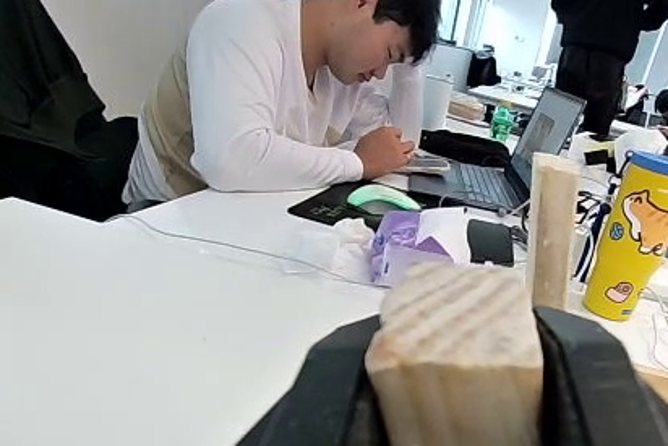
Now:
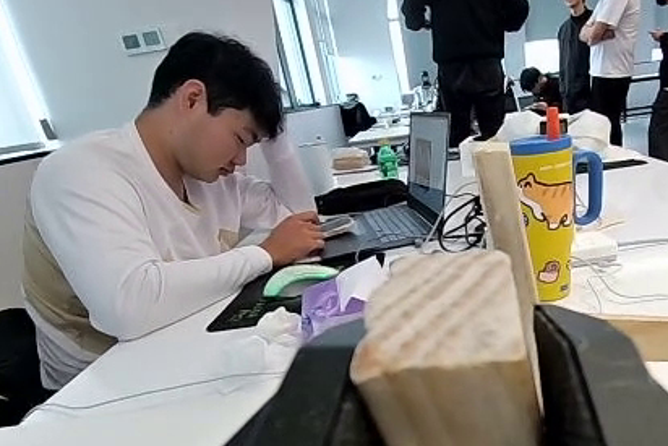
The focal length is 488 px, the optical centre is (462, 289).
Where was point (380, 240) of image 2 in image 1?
[467, 195]
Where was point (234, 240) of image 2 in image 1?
[336, 140]
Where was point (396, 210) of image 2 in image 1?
[491, 173]
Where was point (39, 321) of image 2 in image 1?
[145, 143]
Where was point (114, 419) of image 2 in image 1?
[187, 252]
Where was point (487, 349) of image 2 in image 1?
moved
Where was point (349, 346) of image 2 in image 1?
on the gripper
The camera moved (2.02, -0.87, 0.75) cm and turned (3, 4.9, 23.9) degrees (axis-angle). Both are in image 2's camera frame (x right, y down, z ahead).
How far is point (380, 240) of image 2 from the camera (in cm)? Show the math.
Match in image 1: (467, 195)
Lens distortion: small
Corrected for the turn = (467, 195) rotated by (-3, -4.9, -23.9) degrees = (393, 235)
Disparity in x = 393 − 380 = 13 px
Pixels from centre = 393 − 462 = -69 px
Depth = (focal length × move right − pixels from centre × move ahead) ÷ disparity = (488 × 2.02 − (-69) × 0.75) ÷ 13 = (985.76 − (-51.75)) ÷ 13 = 1037.51 ÷ 13 = 79.8 cm
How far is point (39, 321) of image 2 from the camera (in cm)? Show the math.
Match in image 1: (145, 143)
Lens distortion: small
Corrected for the turn = (145, 143) rotated by (-3, -4.9, -23.9) degrees = (56, 318)
Disparity in x = 56 − 39 = 17 px
Pixels from centre = 56 − 462 = -406 px
Depth = (focal length × move right − pixels from centre × move ahead) ÷ disparity = (488 × 2.02 − (-406) × 0.75) ÷ 17 = (985.76 − (-304.5)) ÷ 17 = 1290.26 ÷ 17 = 75.9 cm
